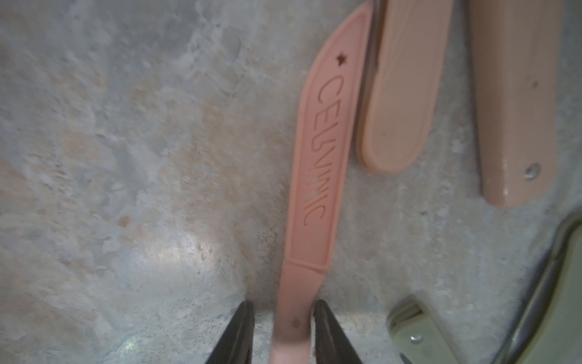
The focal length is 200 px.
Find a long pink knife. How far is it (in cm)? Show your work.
Position in the image: (317, 157)
Edge pixels: (291, 176), (342, 185)
Apparent span = sqrt((342 - 291)^2 + (185 - 176)^2) = 52 px
True span ≈ 1.9 cm
Depth = focal length * true span / apparent span = 200 * 1.9 / 52 = 7.3 cm
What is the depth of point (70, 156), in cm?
7.6
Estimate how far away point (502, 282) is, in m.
0.098
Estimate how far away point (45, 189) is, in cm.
7.9
